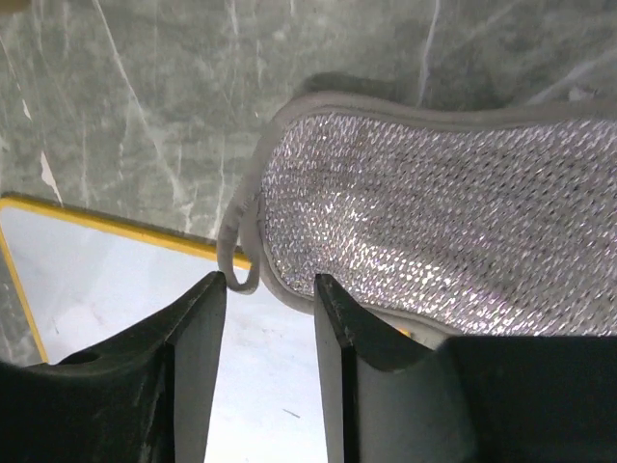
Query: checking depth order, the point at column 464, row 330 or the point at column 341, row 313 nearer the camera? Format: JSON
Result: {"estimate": "point at column 341, row 313"}
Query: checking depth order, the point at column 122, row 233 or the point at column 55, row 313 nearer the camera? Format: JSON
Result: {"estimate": "point at column 122, row 233"}
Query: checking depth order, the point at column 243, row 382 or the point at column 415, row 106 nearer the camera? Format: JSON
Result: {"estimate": "point at column 415, row 106"}
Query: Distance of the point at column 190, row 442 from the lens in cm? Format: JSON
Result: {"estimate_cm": 9.5}
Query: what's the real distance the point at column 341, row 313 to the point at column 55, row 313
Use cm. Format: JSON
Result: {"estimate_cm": 28.9}
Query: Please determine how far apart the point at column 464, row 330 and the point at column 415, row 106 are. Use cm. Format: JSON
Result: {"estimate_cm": 8.9}
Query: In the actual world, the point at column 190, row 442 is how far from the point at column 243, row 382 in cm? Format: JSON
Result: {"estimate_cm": 17.2}
